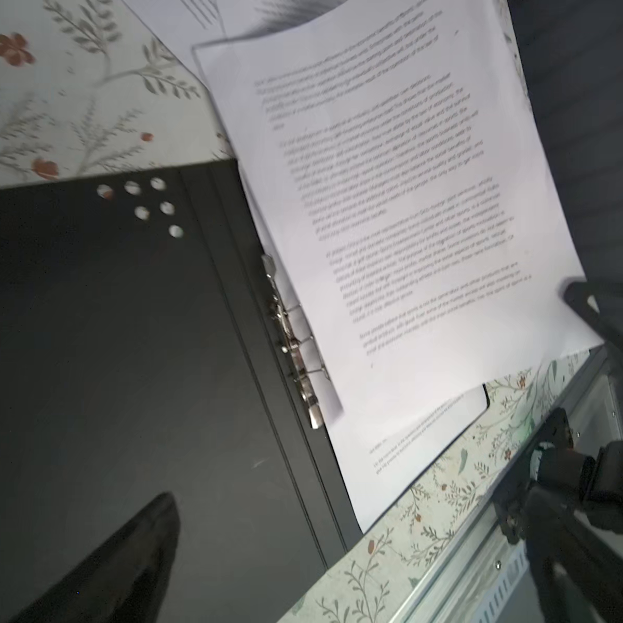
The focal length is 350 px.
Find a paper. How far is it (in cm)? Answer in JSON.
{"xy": [379, 120], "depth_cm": 28.0}
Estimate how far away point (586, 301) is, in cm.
26.0
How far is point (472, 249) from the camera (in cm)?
28.2
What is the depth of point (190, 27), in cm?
24.6
